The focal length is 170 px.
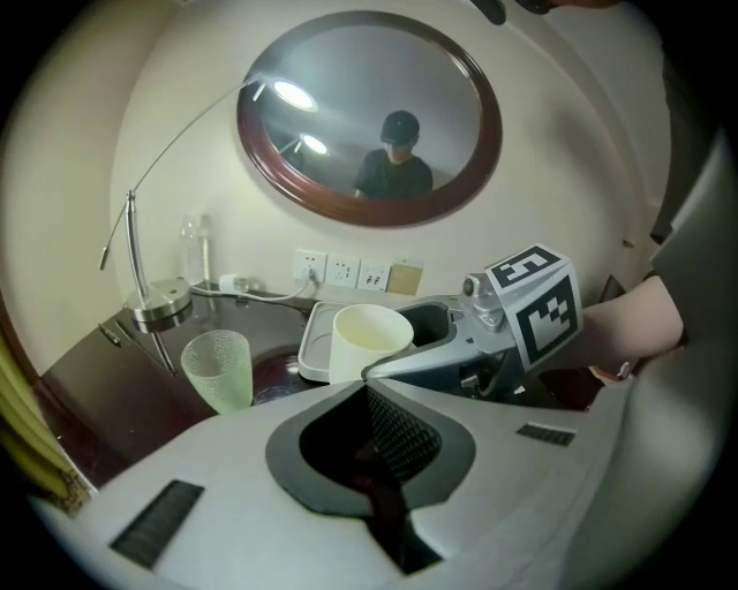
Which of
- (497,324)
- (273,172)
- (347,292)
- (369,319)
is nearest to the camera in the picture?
(497,324)

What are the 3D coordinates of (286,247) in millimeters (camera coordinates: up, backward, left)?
(129, -464, 225)

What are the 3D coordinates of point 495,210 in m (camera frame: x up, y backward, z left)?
(0.277, -0.474, -0.437)

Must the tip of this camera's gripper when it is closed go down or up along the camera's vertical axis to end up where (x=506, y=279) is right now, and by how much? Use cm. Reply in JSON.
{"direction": "up", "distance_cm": 6.4}

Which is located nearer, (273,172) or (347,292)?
(273,172)

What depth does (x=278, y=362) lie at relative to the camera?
275mm

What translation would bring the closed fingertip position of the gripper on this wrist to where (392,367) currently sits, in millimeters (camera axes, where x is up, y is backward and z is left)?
(-3, -15, -13)

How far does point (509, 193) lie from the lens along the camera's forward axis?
45.2 centimetres

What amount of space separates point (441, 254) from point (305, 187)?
43.8 cm

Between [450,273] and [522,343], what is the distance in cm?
49.6

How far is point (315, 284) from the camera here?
51.2cm

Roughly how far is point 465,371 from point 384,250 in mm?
421

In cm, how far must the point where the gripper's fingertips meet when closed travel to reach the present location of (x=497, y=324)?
9.9

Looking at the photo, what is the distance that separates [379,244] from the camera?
0.490 meters

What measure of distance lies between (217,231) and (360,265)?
1.493 feet

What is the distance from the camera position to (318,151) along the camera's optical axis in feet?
1.214

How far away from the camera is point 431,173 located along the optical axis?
415 millimetres

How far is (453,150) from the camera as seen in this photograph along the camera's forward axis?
1.289 ft

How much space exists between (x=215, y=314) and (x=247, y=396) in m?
0.279

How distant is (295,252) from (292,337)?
24.5 centimetres

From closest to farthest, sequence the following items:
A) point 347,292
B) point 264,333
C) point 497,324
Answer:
point 497,324
point 264,333
point 347,292

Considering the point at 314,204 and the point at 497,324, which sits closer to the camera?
the point at 497,324

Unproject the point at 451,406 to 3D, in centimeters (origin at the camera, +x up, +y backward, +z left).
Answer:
(-5.4, -6.9, -4.1)

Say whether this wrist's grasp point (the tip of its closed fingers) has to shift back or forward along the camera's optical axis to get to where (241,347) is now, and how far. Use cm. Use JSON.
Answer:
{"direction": "forward", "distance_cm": 7.2}

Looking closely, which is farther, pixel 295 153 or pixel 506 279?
pixel 295 153

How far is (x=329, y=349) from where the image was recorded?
310 mm

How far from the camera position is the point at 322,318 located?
39.6 centimetres
